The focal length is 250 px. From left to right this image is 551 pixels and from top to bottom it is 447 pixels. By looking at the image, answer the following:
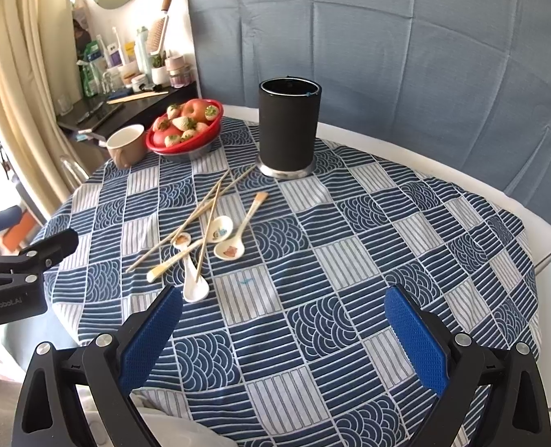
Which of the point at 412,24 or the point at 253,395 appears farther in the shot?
the point at 412,24

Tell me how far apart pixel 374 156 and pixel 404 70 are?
0.205 meters

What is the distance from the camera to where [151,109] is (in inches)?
22.98

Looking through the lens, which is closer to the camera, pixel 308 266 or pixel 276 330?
pixel 276 330

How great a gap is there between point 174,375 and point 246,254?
0.196 metres

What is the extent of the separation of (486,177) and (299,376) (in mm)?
588

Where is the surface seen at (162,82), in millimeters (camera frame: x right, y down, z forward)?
(-363, -447, 650)

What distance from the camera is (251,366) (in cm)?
25.5

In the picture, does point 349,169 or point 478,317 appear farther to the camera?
point 349,169

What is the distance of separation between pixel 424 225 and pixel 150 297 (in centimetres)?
44.9

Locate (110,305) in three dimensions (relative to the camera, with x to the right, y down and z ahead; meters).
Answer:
(-0.242, 0.122, 0.295)

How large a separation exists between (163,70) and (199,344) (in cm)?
75.6

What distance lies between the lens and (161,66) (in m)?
0.617

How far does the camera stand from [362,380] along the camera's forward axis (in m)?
0.237

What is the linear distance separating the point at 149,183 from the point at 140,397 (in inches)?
15.49

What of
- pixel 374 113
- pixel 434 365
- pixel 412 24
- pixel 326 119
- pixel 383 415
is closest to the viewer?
pixel 434 365

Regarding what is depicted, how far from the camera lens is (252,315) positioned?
11.69 inches

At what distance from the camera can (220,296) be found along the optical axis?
31.4 centimetres

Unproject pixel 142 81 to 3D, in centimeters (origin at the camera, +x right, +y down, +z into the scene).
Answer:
(-44.6, -47.0, 65.2)

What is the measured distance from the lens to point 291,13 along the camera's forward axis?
40.7cm

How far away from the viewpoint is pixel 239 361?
0.848 feet

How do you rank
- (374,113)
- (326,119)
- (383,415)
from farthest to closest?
(326,119), (374,113), (383,415)

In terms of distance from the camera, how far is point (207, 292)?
0.305m
